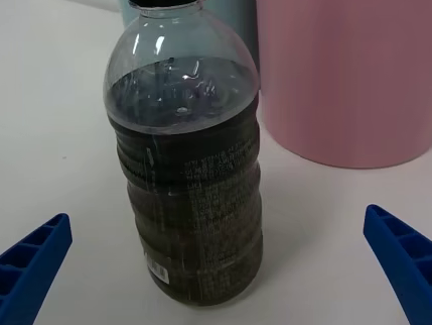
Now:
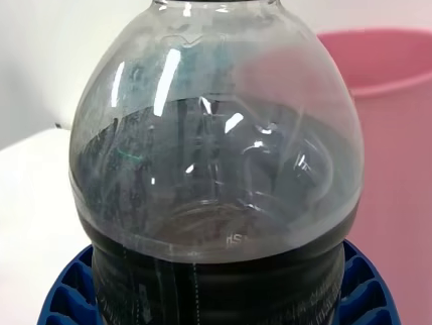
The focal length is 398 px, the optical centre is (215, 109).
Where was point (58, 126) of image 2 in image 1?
out of view
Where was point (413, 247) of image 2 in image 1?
[426, 52]
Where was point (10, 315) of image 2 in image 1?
out of view
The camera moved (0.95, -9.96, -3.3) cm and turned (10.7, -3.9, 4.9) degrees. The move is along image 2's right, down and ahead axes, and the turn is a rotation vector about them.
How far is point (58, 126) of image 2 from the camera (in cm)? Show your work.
In image 1: out of view, so can't triangulate
Depth ≈ 94.2 cm
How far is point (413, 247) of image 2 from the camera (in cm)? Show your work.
In image 1: (426, 52)
Lens distortion: small
Without the rotation = (426, 52) rotated by (-10.7, 3.9, -4.9) degrees = (456, 106)
Shift in y = 106 - 247 = -141 px
Pixels from centre = 106 - 109 = -3 px
Depth = (focal length * move down - pixels from centre * move ahead) / shift = (398 * (-9.96) - (-3) * (-3.3)) / (-141) = (-3964.08 - 9.9) / (-141) = -3973.98 / (-141) = 28.2 cm
